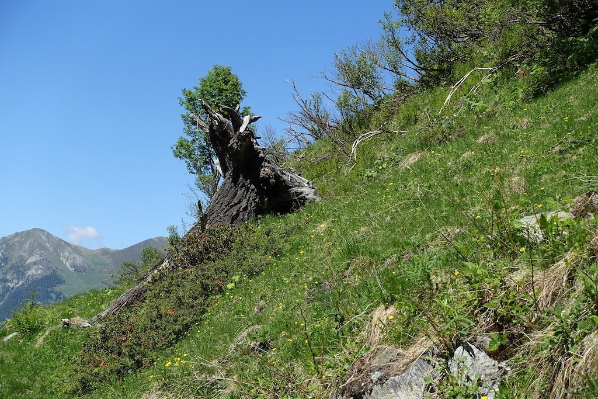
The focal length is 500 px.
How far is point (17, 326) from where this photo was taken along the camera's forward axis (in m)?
12.8

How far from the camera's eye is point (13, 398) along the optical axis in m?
9.37

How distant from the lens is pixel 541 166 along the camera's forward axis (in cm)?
748

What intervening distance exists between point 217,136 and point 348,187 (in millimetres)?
3897

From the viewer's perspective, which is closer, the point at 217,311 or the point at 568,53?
the point at 217,311

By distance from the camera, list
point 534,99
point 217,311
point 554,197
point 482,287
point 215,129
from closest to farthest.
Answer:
point 482,287
point 554,197
point 217,311
point 534,99
point 215,129

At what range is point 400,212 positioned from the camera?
8359mm

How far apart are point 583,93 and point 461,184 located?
377 centimetres

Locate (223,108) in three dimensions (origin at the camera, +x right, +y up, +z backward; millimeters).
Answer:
(-2018, 2416, -13438)

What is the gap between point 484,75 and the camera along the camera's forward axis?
571 inches

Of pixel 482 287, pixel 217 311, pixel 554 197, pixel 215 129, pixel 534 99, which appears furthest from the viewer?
pixel 215 129

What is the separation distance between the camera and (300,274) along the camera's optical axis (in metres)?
8.46

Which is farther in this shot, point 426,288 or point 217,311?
point 217,311

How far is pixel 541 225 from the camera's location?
186 inches

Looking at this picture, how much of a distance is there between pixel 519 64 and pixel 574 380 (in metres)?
12.1

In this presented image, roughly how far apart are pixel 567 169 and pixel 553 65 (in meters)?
6.63

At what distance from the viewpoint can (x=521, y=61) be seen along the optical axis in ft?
45.5

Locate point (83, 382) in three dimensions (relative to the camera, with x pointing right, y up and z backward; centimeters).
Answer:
(-365, -310, -855)

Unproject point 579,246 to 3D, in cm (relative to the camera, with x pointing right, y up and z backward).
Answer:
(236, -39, -425)

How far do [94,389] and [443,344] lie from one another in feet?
20.8

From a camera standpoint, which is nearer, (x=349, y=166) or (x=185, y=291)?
(x=185, y=291)

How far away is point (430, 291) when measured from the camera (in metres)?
4.95

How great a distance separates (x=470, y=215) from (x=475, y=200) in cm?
82
